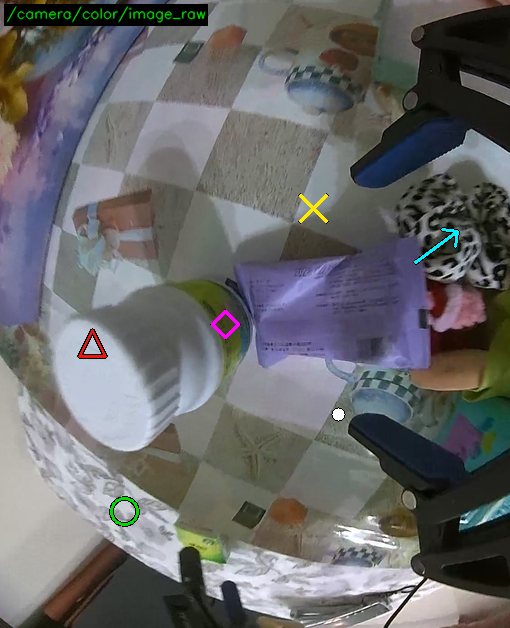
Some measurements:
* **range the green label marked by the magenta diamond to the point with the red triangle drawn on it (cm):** 6.1
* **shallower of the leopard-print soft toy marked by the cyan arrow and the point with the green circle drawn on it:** leopard-print soft toy marked by the cyan arrow
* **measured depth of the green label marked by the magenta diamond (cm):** 12.3
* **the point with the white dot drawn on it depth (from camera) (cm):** 16.3
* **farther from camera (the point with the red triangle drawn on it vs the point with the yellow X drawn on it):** point with the yellow X drawn on it
